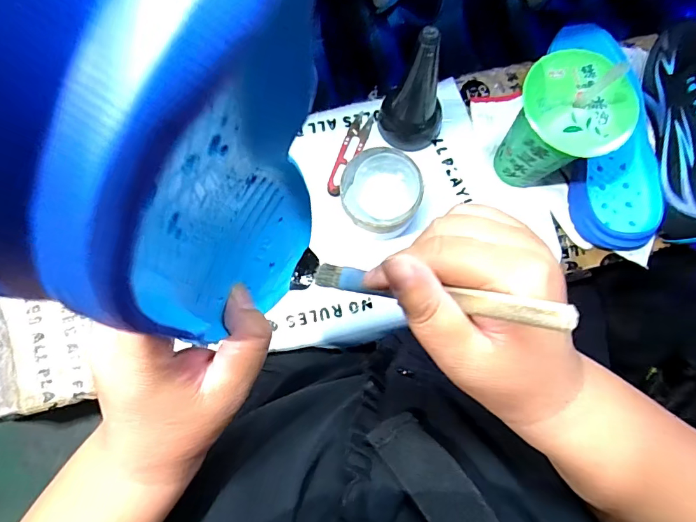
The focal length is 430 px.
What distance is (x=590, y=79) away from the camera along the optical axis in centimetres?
36.1

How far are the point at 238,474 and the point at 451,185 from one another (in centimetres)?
35.6

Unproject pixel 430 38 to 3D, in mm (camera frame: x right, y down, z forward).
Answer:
(67, -180, 350)

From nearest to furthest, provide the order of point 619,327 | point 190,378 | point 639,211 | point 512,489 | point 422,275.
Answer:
1. point 422,275
2. point 190,378
3. point 512,489
4. point 639,211
5. point 619,327

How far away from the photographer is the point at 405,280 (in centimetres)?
18.4

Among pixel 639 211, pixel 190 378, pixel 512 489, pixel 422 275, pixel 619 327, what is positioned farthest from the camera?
pixel 619 327

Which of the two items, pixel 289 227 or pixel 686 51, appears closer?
pixel 289 227

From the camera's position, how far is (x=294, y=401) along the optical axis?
0.32 m

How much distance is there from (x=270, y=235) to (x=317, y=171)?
25.5cm

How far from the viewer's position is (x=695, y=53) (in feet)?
1.50

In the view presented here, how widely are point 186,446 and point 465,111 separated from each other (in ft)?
1.45

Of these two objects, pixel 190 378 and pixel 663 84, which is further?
pixel 663 84

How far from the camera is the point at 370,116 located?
1.611 feet

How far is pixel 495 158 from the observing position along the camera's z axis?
47.2cm

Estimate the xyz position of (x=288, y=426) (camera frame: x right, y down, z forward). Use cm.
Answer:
(-4.0, 11.2, 29.3)

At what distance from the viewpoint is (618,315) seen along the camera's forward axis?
61.4 centimetres

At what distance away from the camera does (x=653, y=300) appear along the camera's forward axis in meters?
0.59

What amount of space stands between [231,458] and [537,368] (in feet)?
0.66

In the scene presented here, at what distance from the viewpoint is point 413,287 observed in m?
0.18

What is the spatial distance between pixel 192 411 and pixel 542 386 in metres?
0.16

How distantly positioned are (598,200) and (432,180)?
0.17 meters

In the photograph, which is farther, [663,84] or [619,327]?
[619,327]

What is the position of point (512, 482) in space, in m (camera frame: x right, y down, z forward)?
(0.093, 0.125, 0.245)
